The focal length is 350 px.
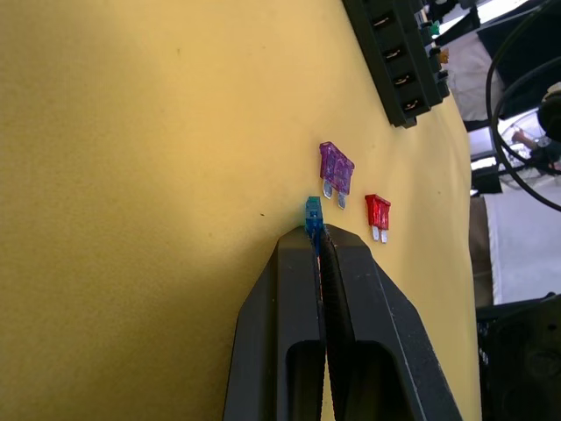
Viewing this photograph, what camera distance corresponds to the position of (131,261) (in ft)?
0.200

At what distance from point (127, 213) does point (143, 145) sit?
1.5 centimetres

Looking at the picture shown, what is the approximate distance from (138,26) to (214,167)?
0.034m

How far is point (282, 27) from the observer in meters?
0.123

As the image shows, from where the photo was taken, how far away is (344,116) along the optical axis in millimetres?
149

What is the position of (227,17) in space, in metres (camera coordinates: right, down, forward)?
(-0.015, -0.055, 0.098)

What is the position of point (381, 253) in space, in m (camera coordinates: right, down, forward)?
(0.043, 0.019, 0.148)

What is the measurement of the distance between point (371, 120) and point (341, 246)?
0.117 m

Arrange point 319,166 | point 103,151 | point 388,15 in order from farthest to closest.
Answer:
1. point 388,15
2. point 319,166
3. point 103,151

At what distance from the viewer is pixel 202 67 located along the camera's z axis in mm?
87

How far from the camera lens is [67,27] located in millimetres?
62

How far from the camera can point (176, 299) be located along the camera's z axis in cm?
6.6

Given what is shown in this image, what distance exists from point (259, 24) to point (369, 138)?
0.265 feet

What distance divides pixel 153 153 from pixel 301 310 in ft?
0.138

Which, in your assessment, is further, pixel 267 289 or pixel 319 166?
pixel 319 166

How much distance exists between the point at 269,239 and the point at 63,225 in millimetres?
48

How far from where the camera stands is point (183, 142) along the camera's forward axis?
0.251ft

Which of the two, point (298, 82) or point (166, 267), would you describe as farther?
point (298, 82)

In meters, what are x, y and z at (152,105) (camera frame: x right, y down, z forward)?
(-0.027, -0.022, 0.072)

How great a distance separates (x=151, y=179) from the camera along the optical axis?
2.68 inches

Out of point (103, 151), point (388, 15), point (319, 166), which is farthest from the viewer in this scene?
point (388, 15)

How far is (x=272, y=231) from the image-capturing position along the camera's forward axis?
0.092 metres
